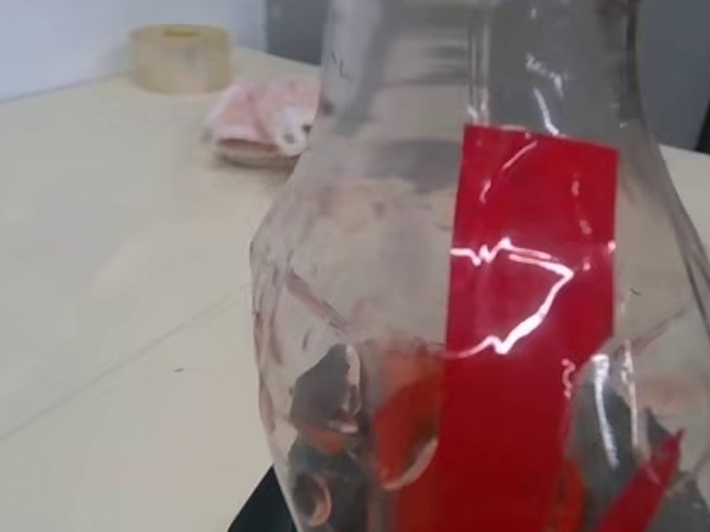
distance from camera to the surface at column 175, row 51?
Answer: 70.8 cm.
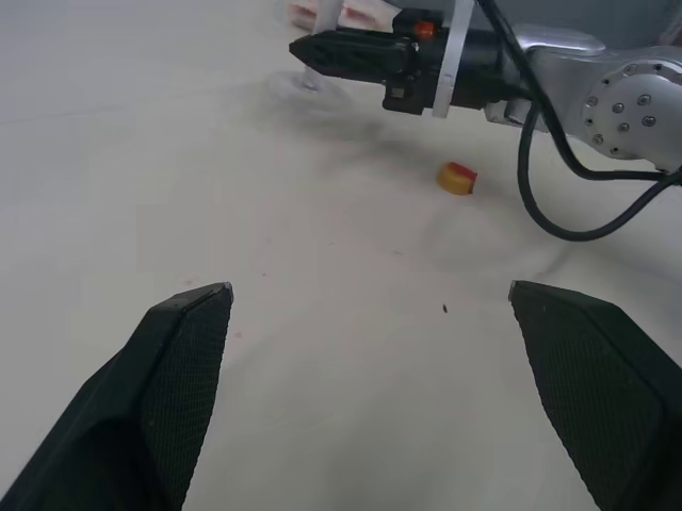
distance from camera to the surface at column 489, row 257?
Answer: 28.1 cm.
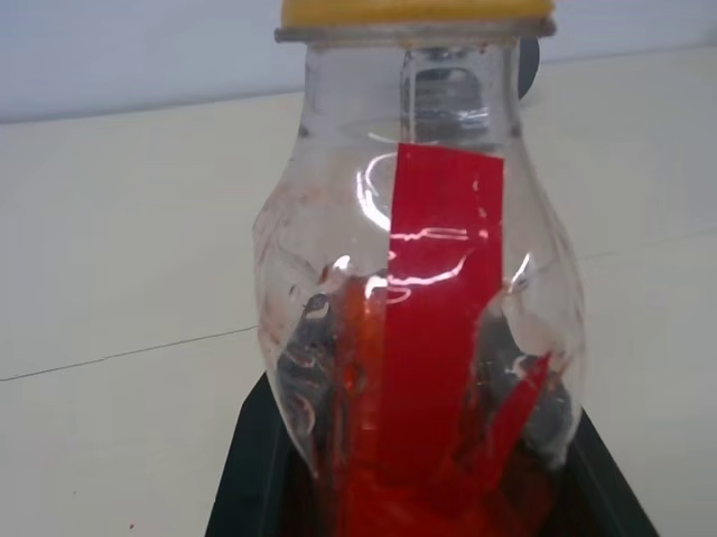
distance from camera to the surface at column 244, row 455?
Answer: 6.1 cm.
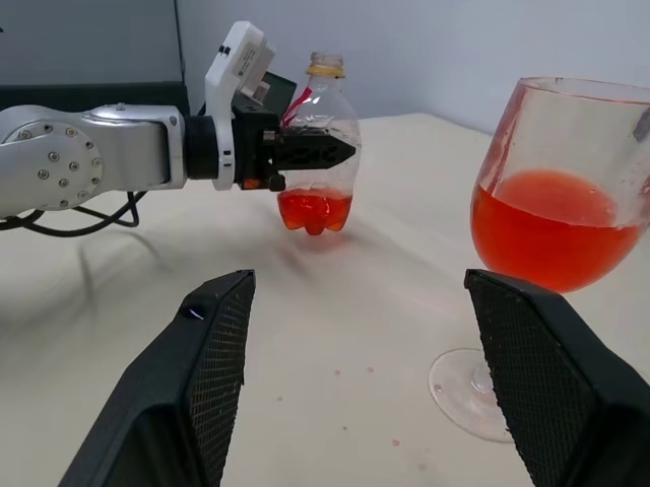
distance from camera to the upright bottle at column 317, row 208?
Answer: 37.3 cm.
